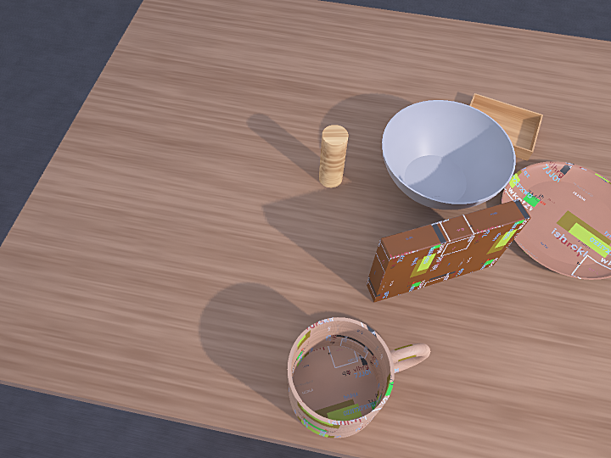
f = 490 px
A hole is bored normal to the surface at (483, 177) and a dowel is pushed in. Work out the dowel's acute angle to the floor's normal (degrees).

Roughly 52°

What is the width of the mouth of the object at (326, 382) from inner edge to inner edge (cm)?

Roughly 7 cm

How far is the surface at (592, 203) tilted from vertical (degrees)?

Roughly 90°

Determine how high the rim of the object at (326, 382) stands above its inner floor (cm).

Roughly 6 cm

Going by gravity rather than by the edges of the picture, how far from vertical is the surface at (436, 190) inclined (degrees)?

Roughly 90°

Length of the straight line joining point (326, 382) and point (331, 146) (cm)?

Roughly 21 cm

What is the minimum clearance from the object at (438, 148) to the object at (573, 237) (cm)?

Roughly 2 cm

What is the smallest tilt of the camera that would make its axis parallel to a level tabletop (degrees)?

Roughly 60°

